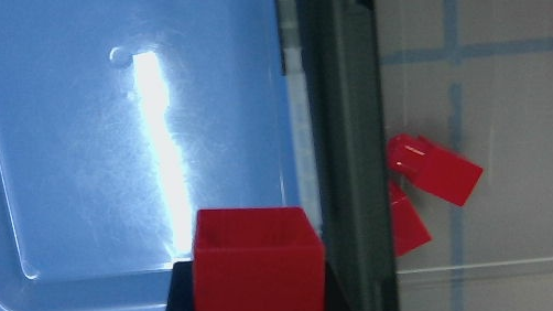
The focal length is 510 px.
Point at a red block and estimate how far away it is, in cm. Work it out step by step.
Pixel: (258, 257)
Endpoints: (194, 288), (324, 288)
Apparent size = 324 − 194 = 130 px
Actual size ≈ 3.2 cm
Depth = focal length × actual size / apparent size = 510 × 3.2 / 130 = 12.6 cm
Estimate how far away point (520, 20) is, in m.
0.355
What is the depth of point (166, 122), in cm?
37.8
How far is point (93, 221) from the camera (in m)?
0.396
